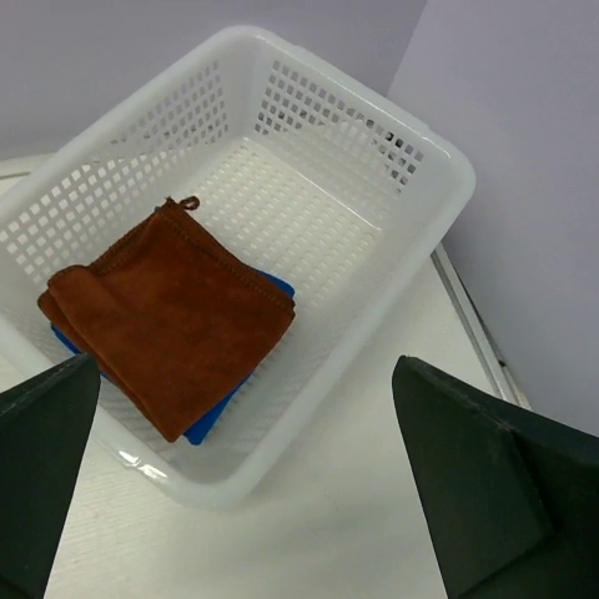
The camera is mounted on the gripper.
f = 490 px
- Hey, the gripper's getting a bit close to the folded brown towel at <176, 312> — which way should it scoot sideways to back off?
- Right
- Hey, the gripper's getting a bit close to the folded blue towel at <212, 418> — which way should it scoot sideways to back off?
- Right
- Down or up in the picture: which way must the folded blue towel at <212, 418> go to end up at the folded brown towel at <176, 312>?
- Up
